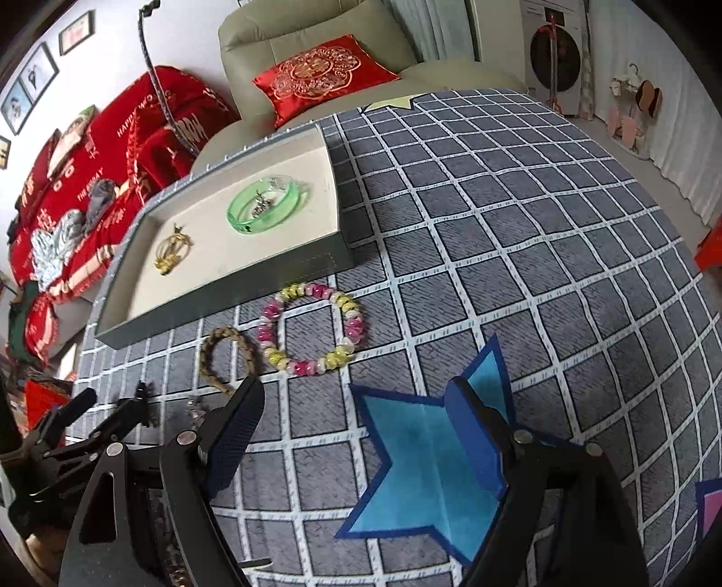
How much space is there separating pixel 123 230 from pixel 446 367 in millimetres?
1216

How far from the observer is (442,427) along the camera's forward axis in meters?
0.127

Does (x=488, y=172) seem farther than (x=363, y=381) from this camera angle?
Yes

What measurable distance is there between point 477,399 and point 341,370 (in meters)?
0.086

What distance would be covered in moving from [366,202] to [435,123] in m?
0.173

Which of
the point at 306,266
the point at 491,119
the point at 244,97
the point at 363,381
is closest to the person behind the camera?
the point at 363,381

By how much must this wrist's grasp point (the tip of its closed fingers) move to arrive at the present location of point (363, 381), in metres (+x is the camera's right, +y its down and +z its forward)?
(0.004, 0.004, 0.021)

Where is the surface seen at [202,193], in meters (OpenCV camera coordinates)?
(-0.206, -0.157, 0.314)

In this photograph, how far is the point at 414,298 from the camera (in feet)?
0.550

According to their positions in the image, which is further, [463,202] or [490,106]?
[490,106]

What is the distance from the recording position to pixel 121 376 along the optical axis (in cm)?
20.9

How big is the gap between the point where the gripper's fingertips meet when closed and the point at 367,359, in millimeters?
29

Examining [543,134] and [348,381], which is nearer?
[348,381]

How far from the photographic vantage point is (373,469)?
0.125 meters

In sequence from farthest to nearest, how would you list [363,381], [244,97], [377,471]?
[244,97], [363,381], [377,471]

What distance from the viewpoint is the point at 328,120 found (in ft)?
1.160

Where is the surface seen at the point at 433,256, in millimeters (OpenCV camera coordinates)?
(54, -35, 180)

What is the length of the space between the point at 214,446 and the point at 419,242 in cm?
17.4

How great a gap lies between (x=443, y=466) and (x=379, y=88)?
0.857m

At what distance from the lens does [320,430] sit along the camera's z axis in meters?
0.142

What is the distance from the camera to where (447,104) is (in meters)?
0.303

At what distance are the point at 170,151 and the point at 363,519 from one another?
1012 mm

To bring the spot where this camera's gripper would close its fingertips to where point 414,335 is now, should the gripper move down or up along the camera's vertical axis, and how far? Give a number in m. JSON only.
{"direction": "up", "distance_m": 0.021}

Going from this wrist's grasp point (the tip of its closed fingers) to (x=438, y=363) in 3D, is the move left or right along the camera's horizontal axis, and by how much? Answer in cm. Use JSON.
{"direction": "right", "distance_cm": 4.5}

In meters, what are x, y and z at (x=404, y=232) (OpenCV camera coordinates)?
(0.038, -0.055, 0.196)

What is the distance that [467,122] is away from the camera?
26.6 cm

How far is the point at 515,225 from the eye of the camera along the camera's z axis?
17.4 centimetres
